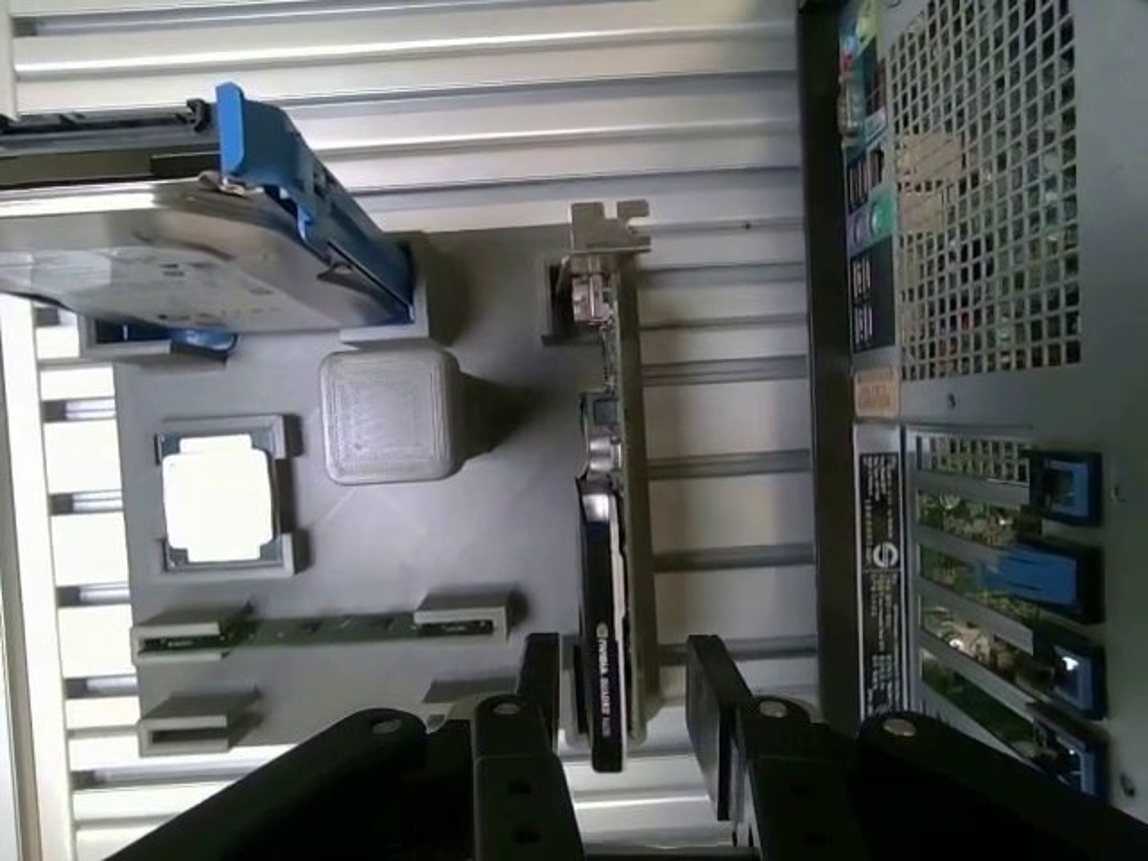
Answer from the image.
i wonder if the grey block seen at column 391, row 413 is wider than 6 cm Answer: No.
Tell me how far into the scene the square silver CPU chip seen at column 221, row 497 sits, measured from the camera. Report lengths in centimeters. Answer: 27.6 cm from the camera.
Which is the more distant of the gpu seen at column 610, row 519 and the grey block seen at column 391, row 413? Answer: That's the gpu.
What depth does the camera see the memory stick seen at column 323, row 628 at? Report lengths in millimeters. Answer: Maybe 282 mm.
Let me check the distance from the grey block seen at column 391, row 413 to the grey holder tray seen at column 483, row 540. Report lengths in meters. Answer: Roughly 0.148 m.
